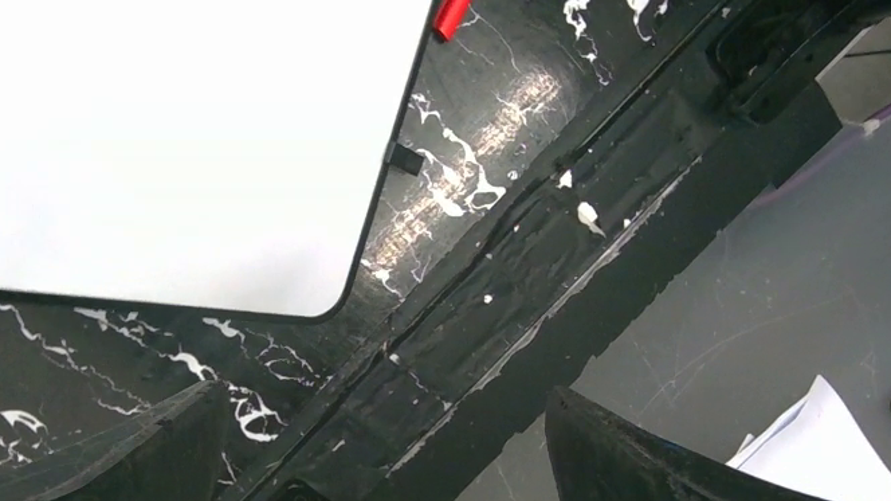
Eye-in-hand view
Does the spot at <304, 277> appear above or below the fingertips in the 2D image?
In the 2D image, the spot at <304, 277> is above the fingertips.
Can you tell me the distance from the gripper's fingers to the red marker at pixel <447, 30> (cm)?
28.2 centimetres, roughly.
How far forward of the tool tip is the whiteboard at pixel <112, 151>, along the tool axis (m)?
About 0.131 metres along the axis.
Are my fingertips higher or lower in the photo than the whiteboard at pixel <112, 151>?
In the photo, the fingertips appear lower than the whiteboard at pixel <112, 151>.
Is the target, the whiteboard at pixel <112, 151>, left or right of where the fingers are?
Easy: left.
